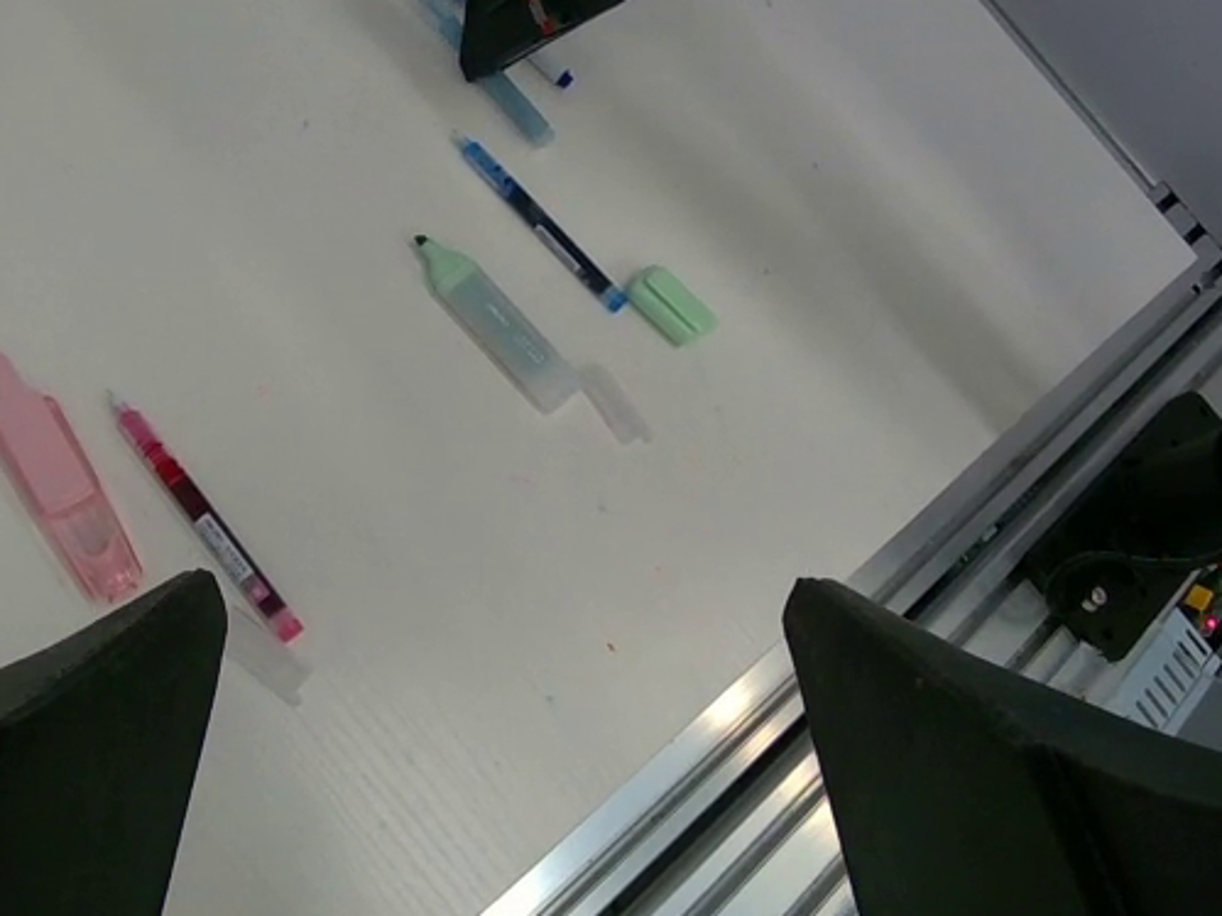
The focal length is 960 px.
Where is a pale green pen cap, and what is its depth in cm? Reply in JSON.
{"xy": [672, 307], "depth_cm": 46.5}
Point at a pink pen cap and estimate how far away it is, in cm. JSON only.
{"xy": [55, 483], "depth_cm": 35.1}
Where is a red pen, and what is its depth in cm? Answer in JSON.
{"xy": [202, 518], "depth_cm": 36.7}
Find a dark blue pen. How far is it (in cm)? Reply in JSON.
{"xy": [539, 226], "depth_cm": 46.8}
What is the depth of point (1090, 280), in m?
0.602
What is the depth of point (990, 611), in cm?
48.4
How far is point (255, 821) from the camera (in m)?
0.343
